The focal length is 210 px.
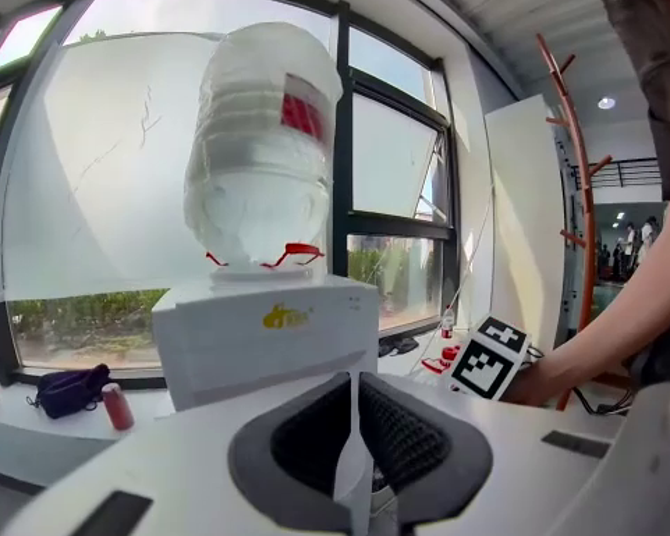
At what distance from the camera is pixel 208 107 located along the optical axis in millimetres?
252

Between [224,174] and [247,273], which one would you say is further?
[247,273]

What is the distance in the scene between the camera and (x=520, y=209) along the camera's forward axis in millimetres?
937

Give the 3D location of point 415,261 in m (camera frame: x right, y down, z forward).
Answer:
(0.556, -0.049, 1.387)

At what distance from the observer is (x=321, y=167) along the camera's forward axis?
0.319 meters

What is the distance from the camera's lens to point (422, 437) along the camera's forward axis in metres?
0.057

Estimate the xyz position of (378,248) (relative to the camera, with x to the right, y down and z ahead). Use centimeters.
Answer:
(25.9, -11.8, 124.3)

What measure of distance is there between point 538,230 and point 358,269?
105.8cm

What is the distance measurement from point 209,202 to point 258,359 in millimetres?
209

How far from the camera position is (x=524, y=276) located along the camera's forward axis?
939 millimetres

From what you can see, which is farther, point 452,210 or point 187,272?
point 452,210

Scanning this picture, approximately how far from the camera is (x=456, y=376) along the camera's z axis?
20.1 centimetres

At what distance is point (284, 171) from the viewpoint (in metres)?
0.276

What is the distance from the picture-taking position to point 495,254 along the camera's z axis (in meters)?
1.098

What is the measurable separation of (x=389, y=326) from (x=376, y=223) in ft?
2.208

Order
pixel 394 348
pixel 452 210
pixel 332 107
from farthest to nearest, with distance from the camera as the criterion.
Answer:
pixel 452 210 > pixel 394 348 > pixel 332 107

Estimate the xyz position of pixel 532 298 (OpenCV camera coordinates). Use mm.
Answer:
(1104, 174, 894)

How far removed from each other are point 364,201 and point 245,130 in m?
0.882

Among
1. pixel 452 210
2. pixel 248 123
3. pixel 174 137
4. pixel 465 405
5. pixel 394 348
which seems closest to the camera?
pixel 465 405

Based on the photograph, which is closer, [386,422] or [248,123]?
[386,422]

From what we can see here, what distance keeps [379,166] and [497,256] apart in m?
0.905

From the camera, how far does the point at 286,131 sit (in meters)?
0.268

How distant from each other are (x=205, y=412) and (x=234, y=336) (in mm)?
165
